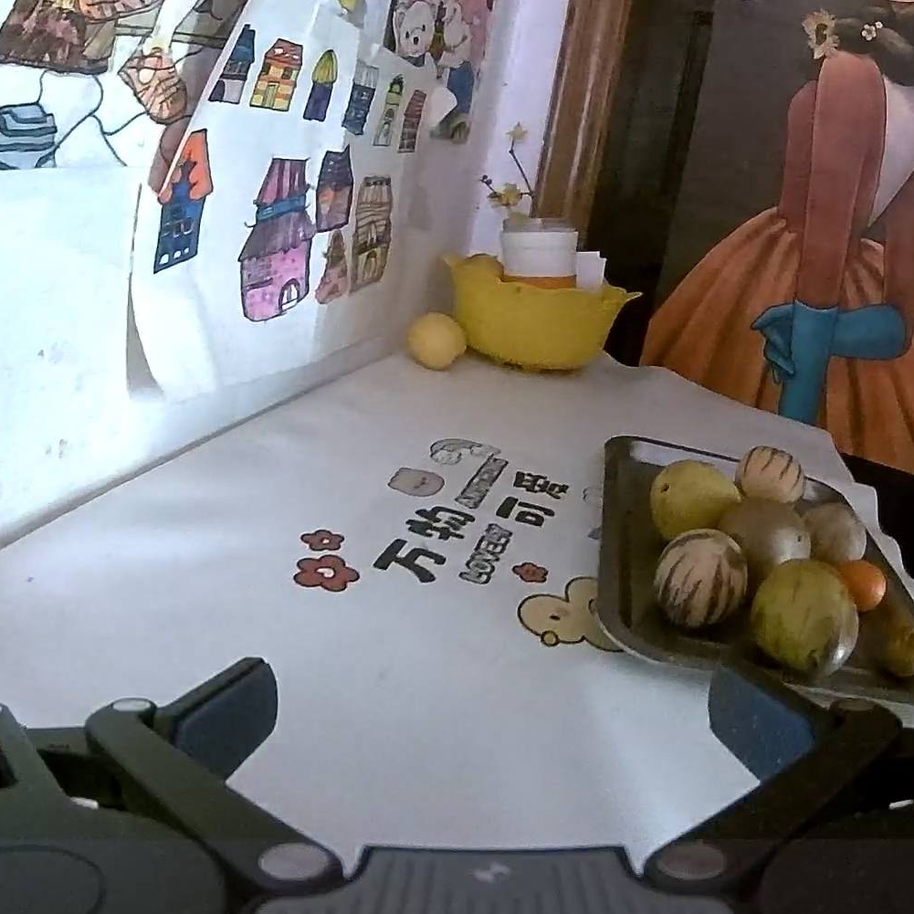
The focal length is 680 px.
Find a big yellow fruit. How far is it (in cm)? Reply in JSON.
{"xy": [433, 339], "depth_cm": 63.6}
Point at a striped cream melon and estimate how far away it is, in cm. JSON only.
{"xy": [702, 574], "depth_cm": 31.0}
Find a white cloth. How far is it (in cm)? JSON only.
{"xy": [428, 722], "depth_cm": 23.8}
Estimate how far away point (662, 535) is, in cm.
41.5
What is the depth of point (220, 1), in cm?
26.8
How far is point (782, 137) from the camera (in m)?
0.836
